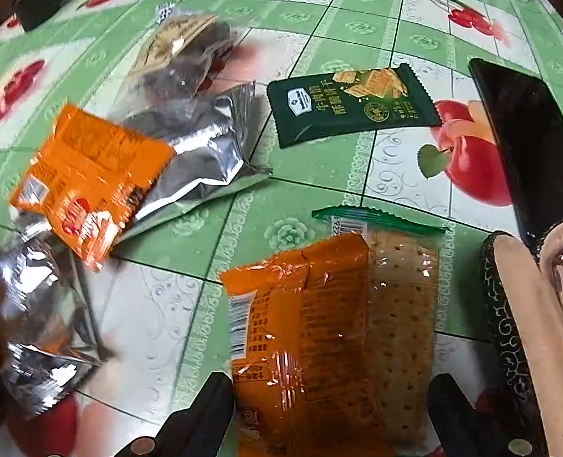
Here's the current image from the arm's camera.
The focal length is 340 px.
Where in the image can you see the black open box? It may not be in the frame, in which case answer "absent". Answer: absent
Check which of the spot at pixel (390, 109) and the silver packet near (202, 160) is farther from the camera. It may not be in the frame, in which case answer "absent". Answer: the spot at pixel (390, 109)
